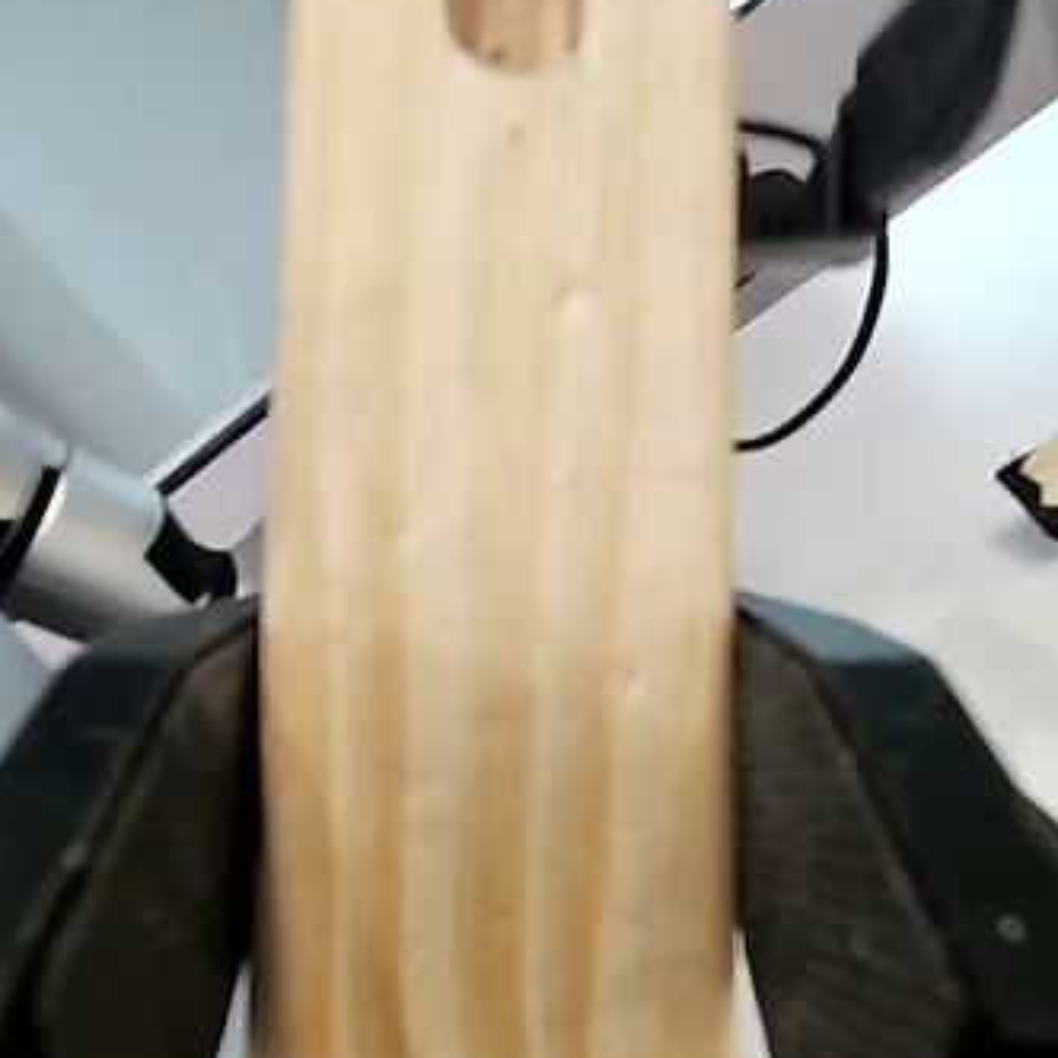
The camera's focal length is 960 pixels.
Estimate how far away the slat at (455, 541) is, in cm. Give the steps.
Actual span ≈ 3.8 cm
Edges: (272, 541), (728, 541)
Span in the image = 728 − 272 = 456 px
Depth = focal length × actual span / span in the image = 960 × 3.8 / 456 = 8.0 cm
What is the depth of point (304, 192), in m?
0.084
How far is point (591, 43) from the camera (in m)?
0.083
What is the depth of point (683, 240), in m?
0.083
